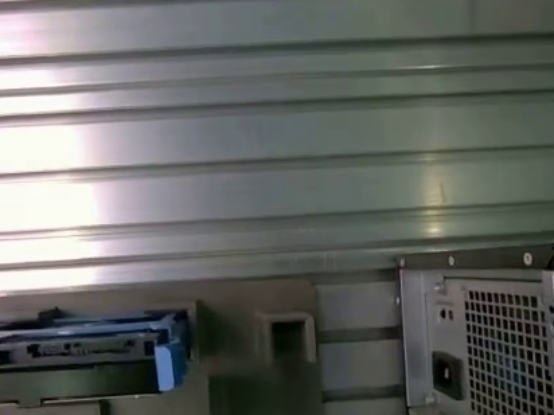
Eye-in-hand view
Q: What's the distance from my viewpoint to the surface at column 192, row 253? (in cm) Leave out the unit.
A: 35.4
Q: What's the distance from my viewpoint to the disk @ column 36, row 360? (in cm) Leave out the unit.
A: 19.0
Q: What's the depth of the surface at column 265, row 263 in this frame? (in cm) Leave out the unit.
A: 36.0
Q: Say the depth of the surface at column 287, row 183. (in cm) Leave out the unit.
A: 36.8
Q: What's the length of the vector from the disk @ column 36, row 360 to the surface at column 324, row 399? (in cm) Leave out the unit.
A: 21.9
